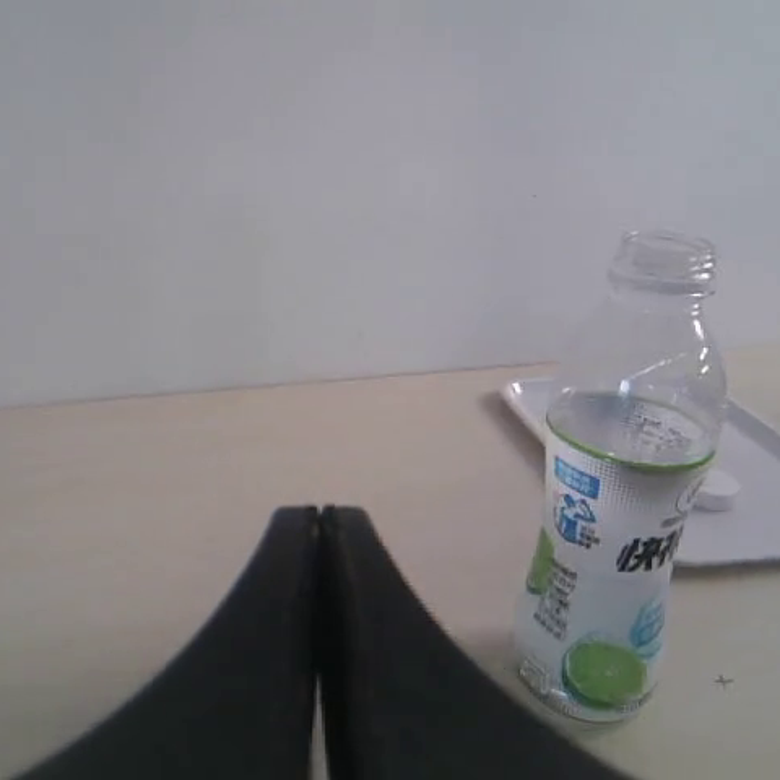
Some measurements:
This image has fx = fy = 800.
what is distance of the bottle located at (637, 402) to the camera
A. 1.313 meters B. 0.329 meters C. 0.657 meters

B. 0.329 meters

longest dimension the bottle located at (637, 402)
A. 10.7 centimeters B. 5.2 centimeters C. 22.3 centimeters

C. 22.3 centimeters

